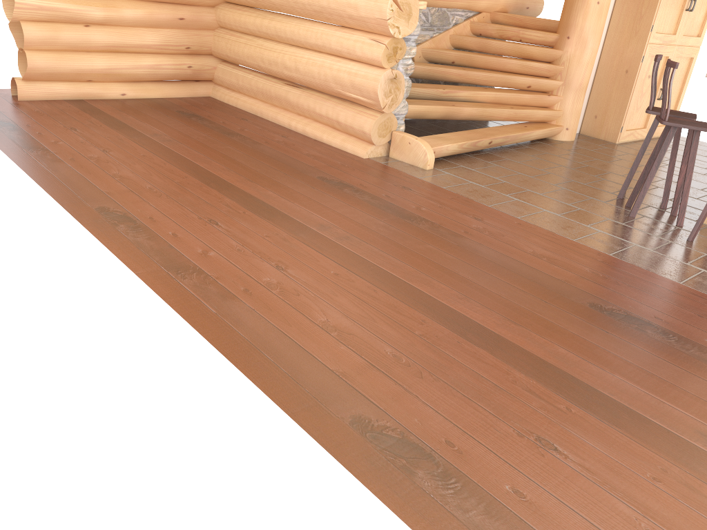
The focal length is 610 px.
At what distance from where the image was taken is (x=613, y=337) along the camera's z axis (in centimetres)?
337

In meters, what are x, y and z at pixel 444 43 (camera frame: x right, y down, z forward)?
(1.21, -2.94, 8.14)

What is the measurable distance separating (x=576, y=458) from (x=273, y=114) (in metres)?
5.69

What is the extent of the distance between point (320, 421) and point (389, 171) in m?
3.77

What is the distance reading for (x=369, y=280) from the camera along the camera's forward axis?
12.0 ft

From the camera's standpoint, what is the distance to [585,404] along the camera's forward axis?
9.07ft

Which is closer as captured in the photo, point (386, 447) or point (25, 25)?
point (386, 447)

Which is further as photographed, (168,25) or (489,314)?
(168,25)

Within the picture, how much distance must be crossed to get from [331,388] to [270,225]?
187 cm

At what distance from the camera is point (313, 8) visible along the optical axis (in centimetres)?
630

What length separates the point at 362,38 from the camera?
5965mm

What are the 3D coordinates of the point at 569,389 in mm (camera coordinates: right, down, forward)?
(1009, 583, 2862)

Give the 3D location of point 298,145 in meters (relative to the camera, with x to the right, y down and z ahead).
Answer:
(-0.57, -1.25, 6.37)

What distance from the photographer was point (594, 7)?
7578 millimetres

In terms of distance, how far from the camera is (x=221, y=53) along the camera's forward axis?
7.81 m

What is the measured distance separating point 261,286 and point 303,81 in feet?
12.9

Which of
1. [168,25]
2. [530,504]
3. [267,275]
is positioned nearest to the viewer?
[530,504]

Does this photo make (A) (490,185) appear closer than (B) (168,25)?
Yes

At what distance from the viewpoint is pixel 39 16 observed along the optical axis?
6.51 m

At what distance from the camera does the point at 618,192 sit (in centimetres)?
614

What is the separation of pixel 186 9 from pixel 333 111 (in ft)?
8.54

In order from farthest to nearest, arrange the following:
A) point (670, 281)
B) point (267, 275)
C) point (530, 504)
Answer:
point (670, 281)
point (267, 275)
point (530, 504)

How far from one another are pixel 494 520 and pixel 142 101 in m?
6.72
